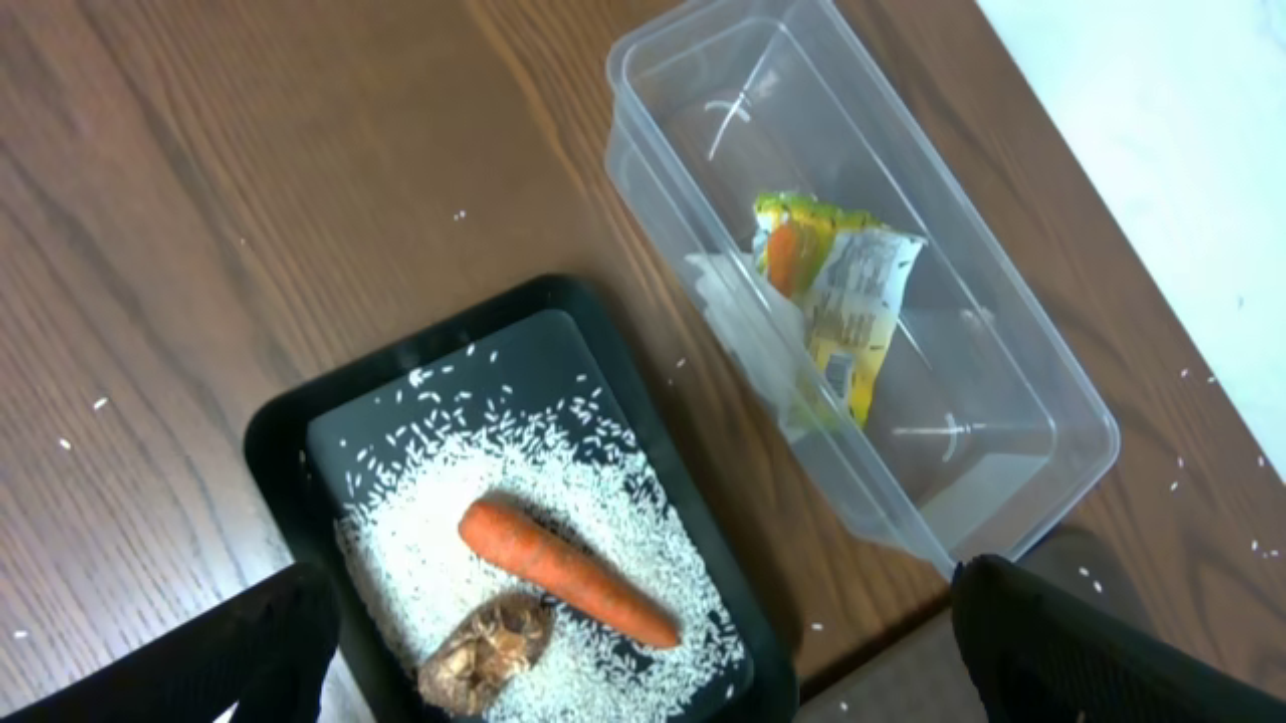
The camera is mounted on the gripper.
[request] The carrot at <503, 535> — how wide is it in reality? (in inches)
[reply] 1.0 inches
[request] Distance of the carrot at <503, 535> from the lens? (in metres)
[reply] 0.331 metres
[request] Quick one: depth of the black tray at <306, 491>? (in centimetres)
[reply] 33.8 centimetres
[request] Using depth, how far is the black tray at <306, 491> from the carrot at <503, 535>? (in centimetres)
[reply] 10.7 centimetres
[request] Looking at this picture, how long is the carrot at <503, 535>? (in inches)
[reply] 5.1 inches
